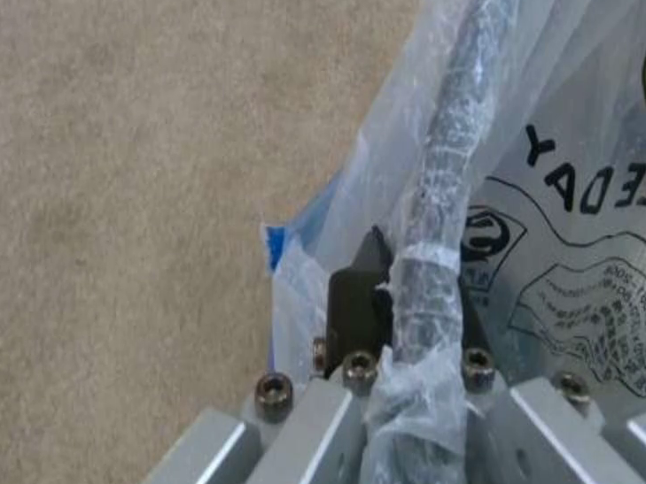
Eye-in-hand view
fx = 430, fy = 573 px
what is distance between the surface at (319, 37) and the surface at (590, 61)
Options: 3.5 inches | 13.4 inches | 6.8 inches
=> 13.4 inches
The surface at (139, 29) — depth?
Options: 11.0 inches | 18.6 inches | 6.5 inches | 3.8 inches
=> 18.6 inches
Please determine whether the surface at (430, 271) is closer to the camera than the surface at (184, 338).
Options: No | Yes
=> Yes
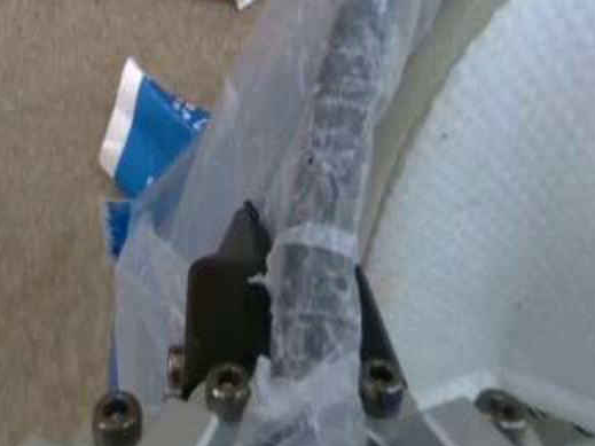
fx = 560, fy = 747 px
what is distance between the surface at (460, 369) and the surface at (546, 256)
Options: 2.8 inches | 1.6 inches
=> 1.6 inches
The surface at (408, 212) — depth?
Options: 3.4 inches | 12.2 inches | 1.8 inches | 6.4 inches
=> 6.4 inches
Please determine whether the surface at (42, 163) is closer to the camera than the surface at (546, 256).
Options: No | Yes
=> No
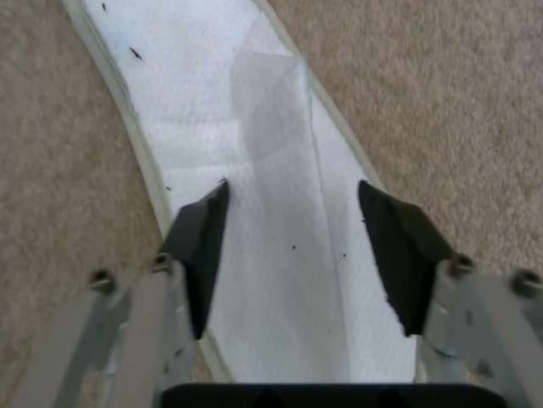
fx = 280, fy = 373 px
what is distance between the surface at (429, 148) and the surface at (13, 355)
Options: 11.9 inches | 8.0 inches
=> 8.0 inches
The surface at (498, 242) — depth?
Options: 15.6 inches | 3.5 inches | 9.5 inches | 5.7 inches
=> 5.7 inches
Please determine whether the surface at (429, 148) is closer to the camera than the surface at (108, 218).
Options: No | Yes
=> No
